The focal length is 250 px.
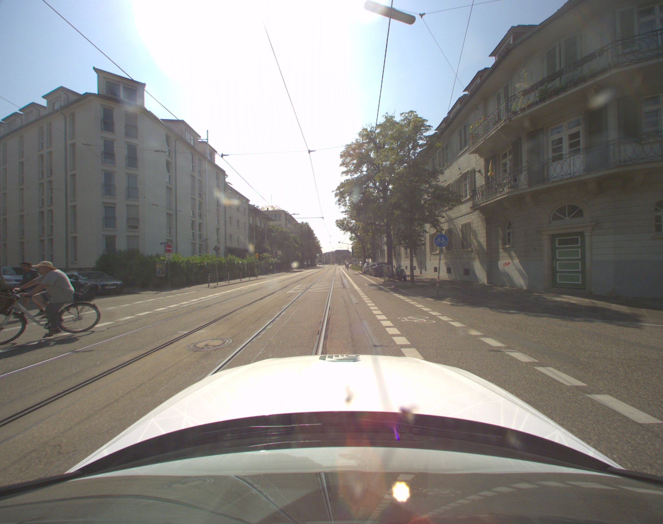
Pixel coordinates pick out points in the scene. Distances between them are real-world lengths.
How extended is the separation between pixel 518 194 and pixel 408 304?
7358mm

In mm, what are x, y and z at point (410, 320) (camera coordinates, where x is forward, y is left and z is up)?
(6529, -1971, -1568)

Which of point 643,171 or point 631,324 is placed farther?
point 643,171

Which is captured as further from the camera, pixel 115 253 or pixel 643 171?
pixel 115 253

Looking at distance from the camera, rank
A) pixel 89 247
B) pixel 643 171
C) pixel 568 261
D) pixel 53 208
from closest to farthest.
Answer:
pixel 643 171, pixel 568 261, pixel 89 247, pixel 53 208

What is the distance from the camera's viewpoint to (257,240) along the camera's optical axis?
5316 cm

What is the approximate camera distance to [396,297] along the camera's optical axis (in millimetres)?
11085

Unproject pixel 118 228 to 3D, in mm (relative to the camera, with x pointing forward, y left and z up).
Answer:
(21167, 18600, 2725)

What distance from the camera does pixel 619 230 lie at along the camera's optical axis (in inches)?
358

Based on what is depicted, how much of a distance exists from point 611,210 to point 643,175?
140 cm

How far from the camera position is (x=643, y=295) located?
8.79 metres

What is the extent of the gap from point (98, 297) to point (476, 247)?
17.3 meters

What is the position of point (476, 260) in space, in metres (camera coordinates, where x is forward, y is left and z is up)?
(15.37, -8.69, 0.03)

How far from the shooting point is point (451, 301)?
33.7ft

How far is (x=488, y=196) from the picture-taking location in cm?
1416

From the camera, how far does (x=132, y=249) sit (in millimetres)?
19636

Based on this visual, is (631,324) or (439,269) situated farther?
(439,269)

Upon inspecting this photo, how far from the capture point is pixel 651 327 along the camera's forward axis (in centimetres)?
593

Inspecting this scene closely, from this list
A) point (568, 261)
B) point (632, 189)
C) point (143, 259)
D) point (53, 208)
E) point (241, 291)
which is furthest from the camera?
point (53, 208)

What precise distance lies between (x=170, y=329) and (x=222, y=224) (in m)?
34.3

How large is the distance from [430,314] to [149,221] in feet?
84.6

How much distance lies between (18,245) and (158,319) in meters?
33.1

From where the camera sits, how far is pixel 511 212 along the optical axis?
1252cm
